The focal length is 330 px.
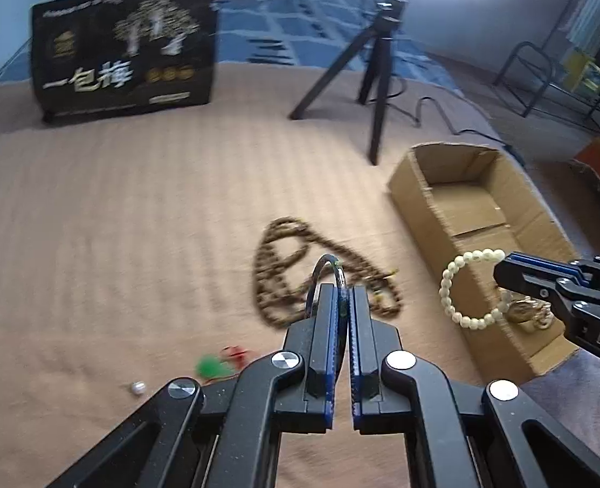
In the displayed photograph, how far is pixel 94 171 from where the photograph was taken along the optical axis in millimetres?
296

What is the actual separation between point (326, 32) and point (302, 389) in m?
0.772

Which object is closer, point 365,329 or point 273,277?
point 365,329

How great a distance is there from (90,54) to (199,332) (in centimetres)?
31.7

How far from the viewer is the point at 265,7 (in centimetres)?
67.6

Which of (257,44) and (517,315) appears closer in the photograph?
(517,315)

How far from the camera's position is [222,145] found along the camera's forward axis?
13.97 inches

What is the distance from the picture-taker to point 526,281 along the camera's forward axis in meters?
0.157

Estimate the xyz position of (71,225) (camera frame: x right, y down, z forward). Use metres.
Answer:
(-0.215, -0.011, 0.258)

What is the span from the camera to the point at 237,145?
1.183ft

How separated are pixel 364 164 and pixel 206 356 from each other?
28.1 cm

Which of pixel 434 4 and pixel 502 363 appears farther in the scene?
pixel 434 4

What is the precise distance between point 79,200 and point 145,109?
150 millimetres

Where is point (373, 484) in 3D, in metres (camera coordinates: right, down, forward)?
(0.047, 0.182, 0.196)

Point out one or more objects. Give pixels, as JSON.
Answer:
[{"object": "thin blue bangle", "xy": [325, 267]}, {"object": "cardboard box", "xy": [451, 226]}]

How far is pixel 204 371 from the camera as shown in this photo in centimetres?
22.3

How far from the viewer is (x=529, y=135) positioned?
4.341 ft

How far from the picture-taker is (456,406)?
61 mm
